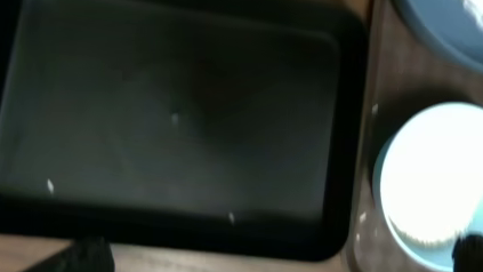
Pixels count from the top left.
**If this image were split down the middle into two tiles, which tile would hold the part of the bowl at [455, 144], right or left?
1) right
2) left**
1

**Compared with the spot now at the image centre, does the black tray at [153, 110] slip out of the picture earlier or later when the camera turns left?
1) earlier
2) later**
2

